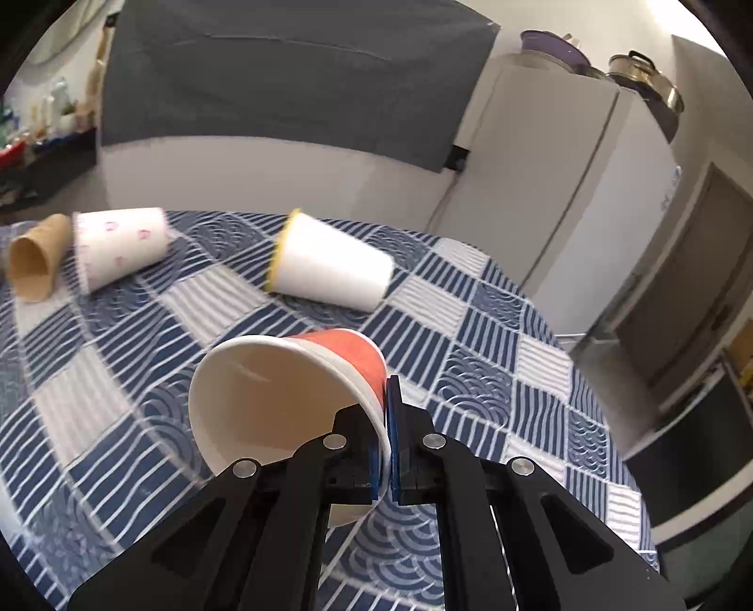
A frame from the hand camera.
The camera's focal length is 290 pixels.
Query: Is the white cup @ x=317, y=262 narrow enough for gripper fingers that max out at 100 mm? Yes or no?
Result: yes
Query: In the camera's frame, what displacement brings the white cup @ x=317, y=262 to where the orange-banded paper cup @ x=262, y=395 is? Give left/right, up/down and forward/back.
Result: left by 4 mm; down by 71 mm; back by 99 mm
